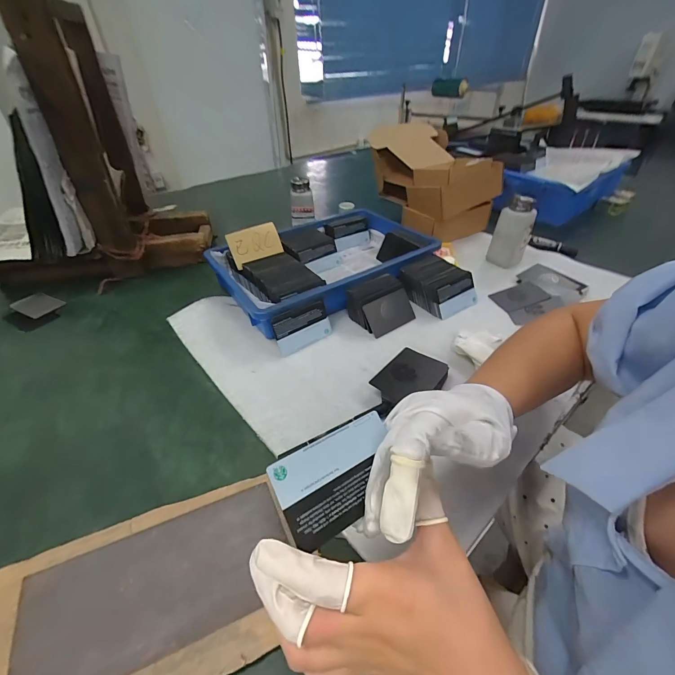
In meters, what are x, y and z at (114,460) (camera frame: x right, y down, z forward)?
(-0.239, 0.132, 0.353)

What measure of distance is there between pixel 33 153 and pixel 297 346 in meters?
0.432

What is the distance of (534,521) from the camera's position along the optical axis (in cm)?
44.2

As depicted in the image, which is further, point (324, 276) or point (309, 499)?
point (324, 276)

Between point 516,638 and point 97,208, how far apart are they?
2.708ft

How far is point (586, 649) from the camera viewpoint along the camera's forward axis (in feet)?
0.624

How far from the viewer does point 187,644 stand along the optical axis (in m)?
0.234

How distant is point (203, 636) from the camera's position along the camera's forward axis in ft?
0.777

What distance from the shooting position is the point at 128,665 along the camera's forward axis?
227 mm

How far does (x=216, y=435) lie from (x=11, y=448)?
0.217 metres

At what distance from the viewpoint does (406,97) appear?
2.159m

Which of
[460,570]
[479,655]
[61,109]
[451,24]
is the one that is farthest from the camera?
[451,24]

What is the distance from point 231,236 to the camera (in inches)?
21.94

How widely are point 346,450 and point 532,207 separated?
1.903 ft

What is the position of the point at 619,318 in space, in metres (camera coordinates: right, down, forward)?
(0.229, -0.015, 0.268)

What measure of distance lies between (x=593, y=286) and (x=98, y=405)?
75.8 centimetres

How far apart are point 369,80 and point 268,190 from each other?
1.589m

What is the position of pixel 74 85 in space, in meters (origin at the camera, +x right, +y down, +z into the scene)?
(-0.368, -0.353, 0.462)

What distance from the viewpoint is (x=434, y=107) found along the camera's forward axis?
2233mm

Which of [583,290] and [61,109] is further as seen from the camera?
[583,290]

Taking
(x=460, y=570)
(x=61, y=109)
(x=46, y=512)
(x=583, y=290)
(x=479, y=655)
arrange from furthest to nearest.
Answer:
(x=583, y=290)
(x=61, y=109)
(x=46, y=512)
(x=460, y=570)
(x=479, y=655)

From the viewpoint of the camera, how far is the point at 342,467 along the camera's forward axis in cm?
21.3

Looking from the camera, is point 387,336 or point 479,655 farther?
point 387,336
